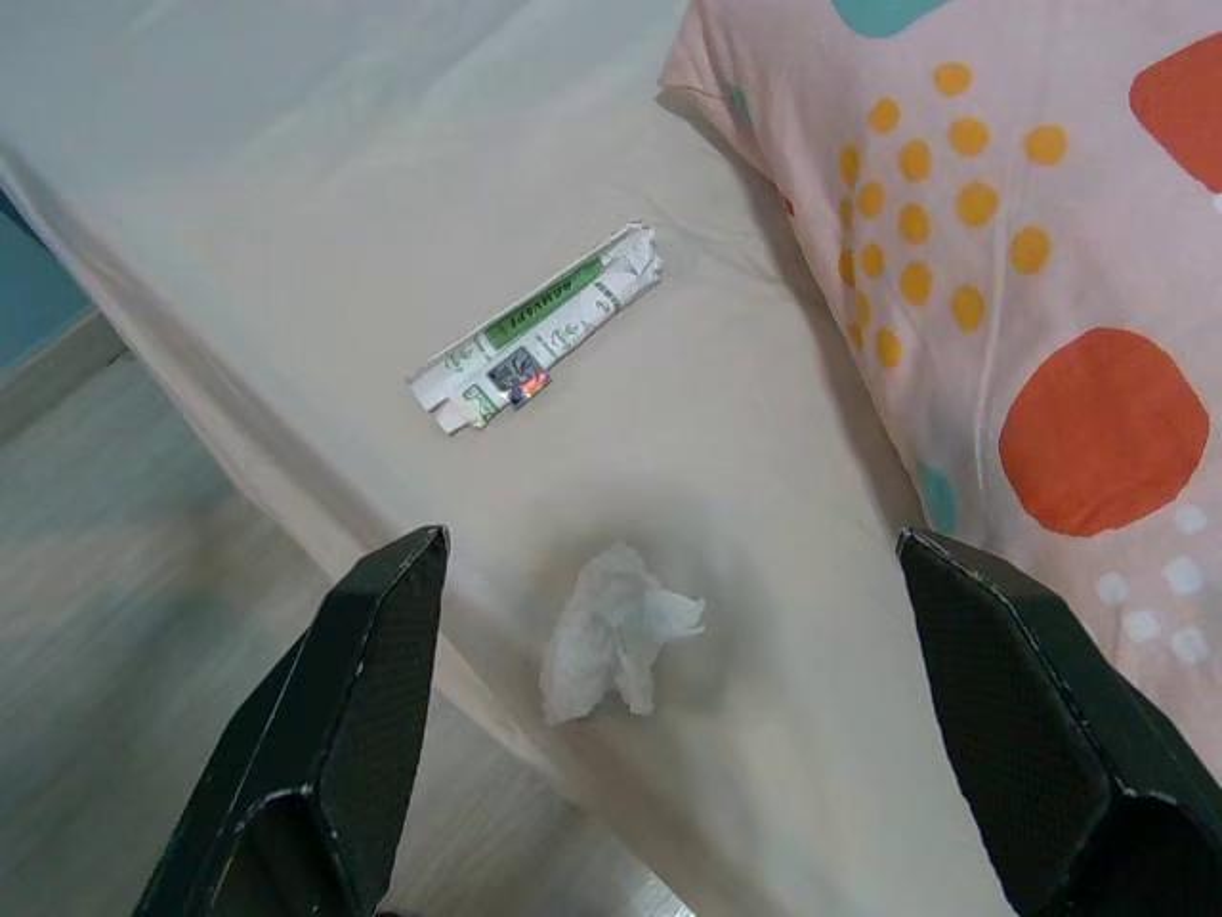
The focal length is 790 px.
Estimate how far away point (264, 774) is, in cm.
6.6
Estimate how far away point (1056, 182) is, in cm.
25.1
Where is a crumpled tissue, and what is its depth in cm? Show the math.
Location: (617, 652)
Endpoints: (563, 722), (654, 579)
Apparent size = √((654 - 563)² + (722 - 579)²) = 169 px
True size ≈ 7.0 cm
Distance from the camera = focal length · true size / apparent size = 790 · 7.0 / 169 = 32.7 cm
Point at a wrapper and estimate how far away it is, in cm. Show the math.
Location: (537, 327)
Endpoints: (429, 414), (660, 256)
Apparent size = √((660 - 429)² + (414 - 256)²) = 280 px
True size ≈ 14.5 cm
Distance from the camera = focal length · true size / apparent size = 790 · 14.5 / 280 = 40.9 cm
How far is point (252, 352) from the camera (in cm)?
42.5
